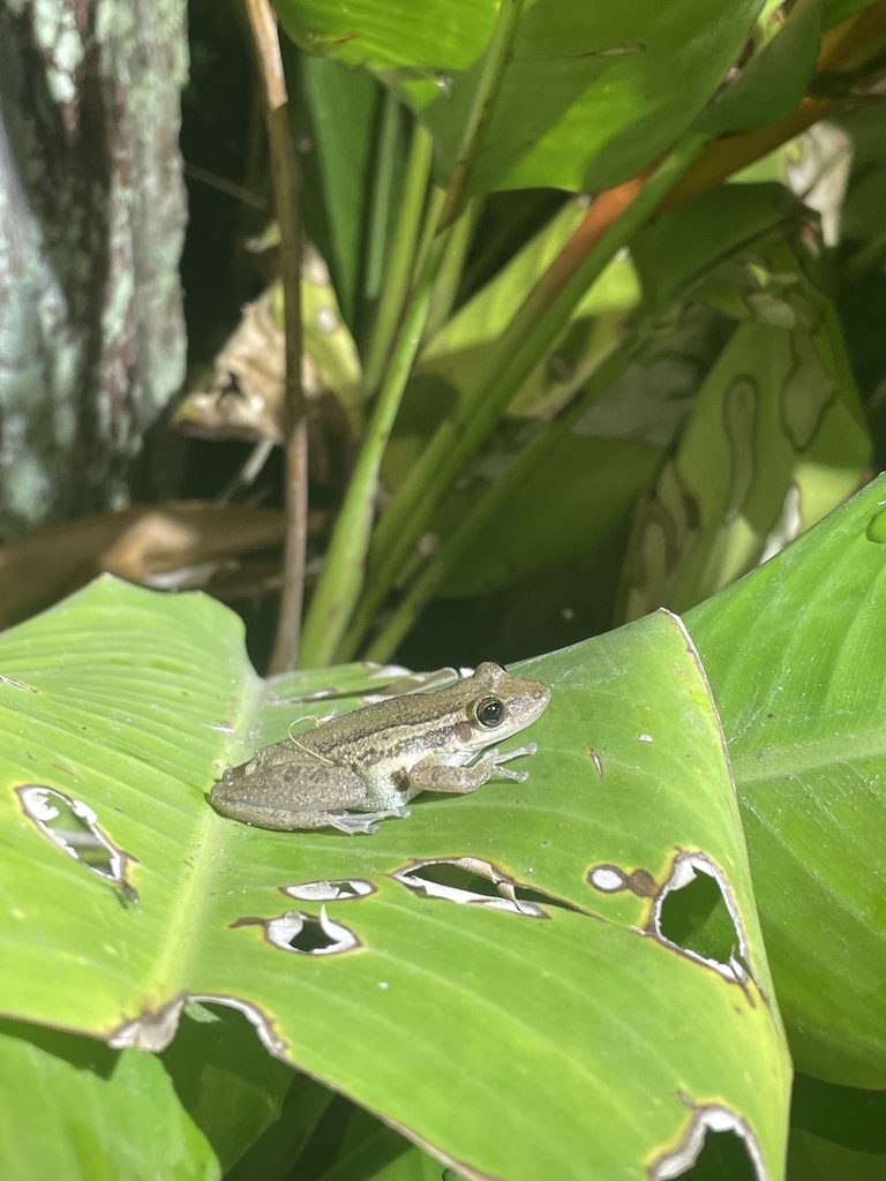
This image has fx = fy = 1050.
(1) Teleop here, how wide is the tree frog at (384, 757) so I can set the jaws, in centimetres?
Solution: 1.2 cm
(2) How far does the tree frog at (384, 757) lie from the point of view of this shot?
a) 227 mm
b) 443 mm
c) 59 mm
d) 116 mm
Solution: d) 116 mm
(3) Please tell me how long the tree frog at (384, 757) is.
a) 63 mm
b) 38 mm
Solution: b) 38 mm
